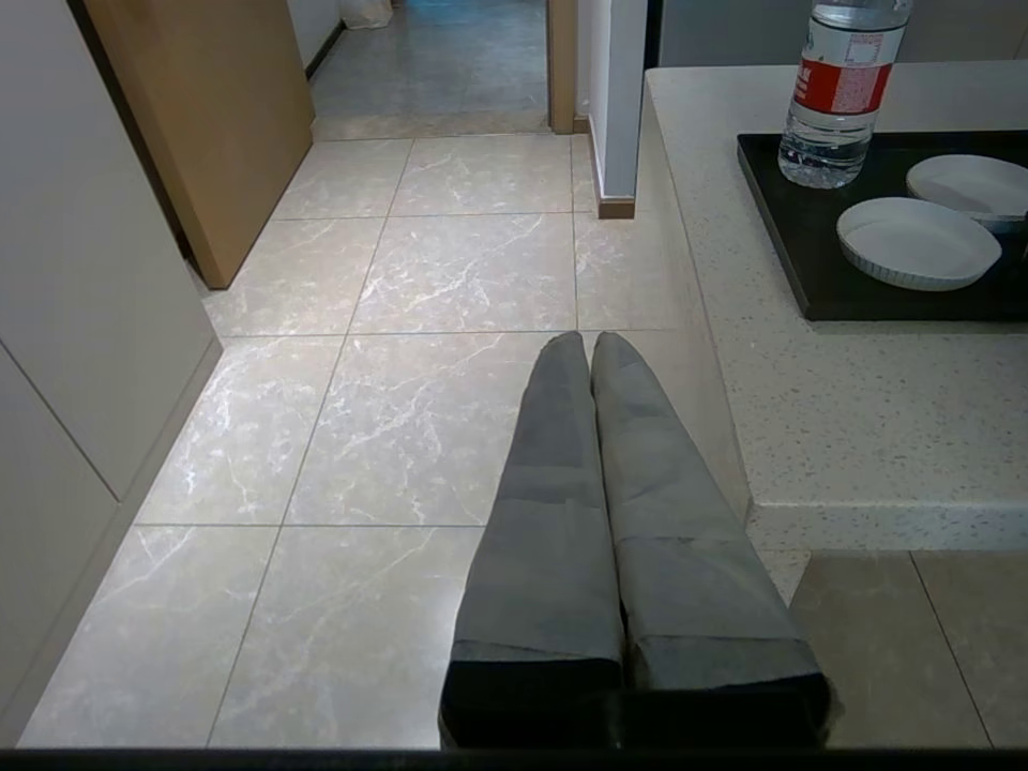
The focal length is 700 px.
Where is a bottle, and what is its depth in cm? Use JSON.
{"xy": [825, 151], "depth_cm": 54.3}
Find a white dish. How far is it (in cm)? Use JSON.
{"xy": [920, 247], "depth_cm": 48.3}
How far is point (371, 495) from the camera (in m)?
1.468
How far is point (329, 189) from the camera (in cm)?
257.0
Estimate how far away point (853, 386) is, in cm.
40.5
